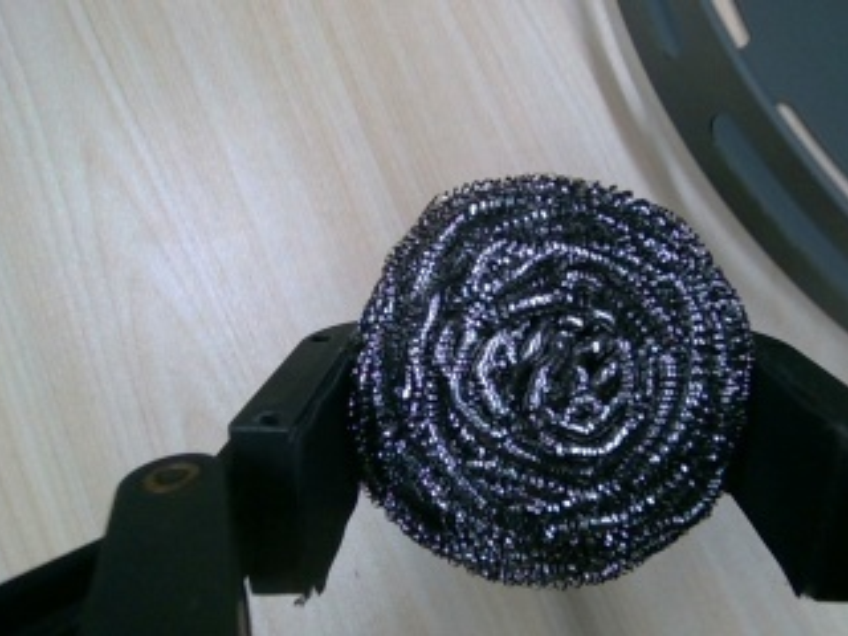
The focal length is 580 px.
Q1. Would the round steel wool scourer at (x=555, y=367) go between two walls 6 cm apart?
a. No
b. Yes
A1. b

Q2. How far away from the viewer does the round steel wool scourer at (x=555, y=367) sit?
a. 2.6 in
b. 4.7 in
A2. a

